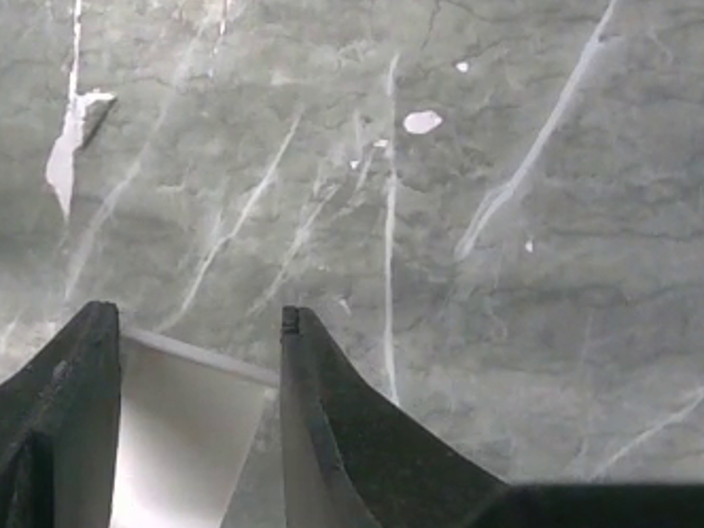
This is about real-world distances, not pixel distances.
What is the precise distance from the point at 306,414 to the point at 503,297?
0.133m

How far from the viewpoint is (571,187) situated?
0.218 metres

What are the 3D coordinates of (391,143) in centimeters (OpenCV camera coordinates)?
(0.9, -2.8, 21.7)

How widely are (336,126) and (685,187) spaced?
0.262ft

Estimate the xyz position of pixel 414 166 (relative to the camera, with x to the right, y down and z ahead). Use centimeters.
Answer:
(1.4, -2.3, 21.8)

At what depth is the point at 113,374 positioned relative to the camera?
0.390 feet

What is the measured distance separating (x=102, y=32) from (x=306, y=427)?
5.95 inches

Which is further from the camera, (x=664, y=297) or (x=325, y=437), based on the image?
(x=664, y=297)

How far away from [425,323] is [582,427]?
44 millimetres

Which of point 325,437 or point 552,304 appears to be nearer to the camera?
point 325,437

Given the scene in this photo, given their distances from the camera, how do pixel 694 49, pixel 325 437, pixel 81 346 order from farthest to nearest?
pixel 694 49 → pixel 81 346 → pixel 325 437

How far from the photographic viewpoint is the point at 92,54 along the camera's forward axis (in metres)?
0.215

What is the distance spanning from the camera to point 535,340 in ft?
0.738

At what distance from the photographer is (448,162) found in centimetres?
21.8

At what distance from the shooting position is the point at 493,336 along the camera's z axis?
225 millimetres

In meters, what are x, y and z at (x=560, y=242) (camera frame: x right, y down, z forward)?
(0.047, -0.005, 0.220)

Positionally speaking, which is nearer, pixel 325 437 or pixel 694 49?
pixel 325 437

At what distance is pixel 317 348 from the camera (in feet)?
0.396

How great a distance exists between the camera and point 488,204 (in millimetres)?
219

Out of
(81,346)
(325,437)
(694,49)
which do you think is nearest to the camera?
(325,437)

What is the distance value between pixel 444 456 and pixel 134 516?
167 mm

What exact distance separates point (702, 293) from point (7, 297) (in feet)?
0.549

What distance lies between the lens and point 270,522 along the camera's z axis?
23.6 cm
